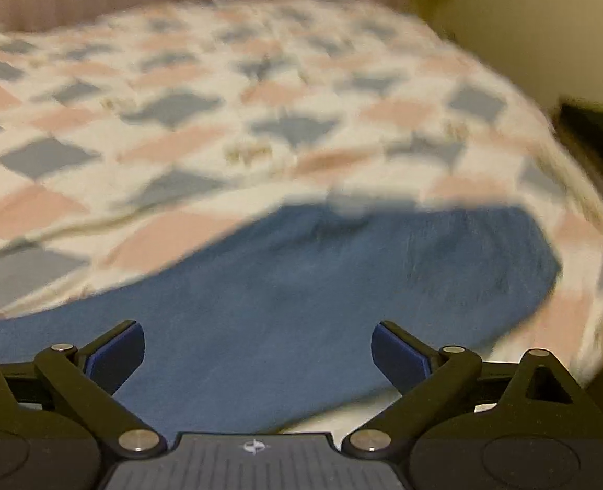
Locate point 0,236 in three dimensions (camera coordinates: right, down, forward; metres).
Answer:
(-0.422, -0.010, 0.433)

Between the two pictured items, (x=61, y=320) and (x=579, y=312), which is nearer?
(x=61, y=320)

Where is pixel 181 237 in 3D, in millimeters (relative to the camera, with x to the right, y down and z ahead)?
(-153, -10, 485)

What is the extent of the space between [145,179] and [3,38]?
96.1cm

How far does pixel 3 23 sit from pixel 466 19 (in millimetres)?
2547

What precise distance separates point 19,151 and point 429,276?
0.704m

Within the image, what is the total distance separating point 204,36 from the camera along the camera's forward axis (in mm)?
974

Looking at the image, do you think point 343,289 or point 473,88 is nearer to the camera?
point 343,289

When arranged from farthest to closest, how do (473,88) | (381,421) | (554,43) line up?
(554,43) > (473,88) > (381,421)

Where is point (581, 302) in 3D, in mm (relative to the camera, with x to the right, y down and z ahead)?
(435, 88, 485)

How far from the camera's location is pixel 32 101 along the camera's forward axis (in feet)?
2.219

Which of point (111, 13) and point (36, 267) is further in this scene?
point (111, 13)

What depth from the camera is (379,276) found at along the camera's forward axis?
0.457 meters

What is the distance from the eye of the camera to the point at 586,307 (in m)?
0.476

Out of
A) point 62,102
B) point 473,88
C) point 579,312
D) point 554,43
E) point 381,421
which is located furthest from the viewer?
point 554,43

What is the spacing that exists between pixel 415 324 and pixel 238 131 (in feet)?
1.443

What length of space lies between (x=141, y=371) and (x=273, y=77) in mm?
702

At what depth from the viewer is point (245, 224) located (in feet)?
1.568

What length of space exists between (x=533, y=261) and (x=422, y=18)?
2.215 meters

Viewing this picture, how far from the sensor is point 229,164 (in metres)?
0.597

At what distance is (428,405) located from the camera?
6.9cm

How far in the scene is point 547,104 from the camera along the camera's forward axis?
1625 mm

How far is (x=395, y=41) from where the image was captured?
1.100 m
